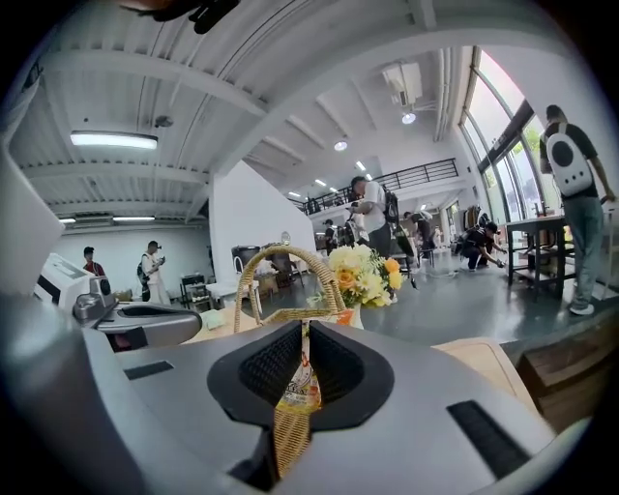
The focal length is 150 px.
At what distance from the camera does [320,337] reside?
0.087 metres

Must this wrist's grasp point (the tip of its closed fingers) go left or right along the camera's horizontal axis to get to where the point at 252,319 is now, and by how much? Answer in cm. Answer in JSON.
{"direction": "left", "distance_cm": 29.5}

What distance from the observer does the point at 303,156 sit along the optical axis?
6.358m

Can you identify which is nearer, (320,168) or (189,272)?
(189,272)

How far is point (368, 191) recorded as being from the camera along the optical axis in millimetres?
1494

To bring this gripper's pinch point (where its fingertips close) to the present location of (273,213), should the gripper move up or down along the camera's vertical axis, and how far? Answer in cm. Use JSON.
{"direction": "up", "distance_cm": 102.0}

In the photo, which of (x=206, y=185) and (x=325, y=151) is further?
(x=325, y=151)

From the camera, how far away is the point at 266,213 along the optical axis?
3.607 metres

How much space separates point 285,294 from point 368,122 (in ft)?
21.978

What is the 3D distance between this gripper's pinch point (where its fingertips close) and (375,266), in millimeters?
219

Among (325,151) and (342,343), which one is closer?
(342,343)

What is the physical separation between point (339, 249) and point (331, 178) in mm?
7306

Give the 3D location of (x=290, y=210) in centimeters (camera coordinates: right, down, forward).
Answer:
(-51.6, -121.8, 447.0)

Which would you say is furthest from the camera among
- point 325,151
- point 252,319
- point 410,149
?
point 325,151

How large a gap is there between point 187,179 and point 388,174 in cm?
624.1

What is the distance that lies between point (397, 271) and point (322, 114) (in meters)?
6.188

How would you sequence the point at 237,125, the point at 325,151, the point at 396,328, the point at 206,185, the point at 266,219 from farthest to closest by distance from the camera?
the point at 325,151
the point at 266,219
the point at 206,185
the point at 237,125
the point at 396,328

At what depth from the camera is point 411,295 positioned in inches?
66.21

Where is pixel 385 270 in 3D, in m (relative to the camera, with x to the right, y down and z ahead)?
(0.169, 0.046, 0.293)

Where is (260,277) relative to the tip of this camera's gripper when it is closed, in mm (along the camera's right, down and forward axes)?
(-706, 389, 2062)

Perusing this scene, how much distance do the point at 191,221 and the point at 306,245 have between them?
3.906m

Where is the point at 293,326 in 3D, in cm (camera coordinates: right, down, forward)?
(-1.0, 5.5, 9.7)

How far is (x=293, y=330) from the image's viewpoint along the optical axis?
0.094 m

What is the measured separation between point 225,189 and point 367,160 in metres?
6.027

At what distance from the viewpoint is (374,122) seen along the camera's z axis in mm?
4212

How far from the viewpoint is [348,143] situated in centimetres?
540.4

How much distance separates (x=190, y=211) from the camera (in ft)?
10.735
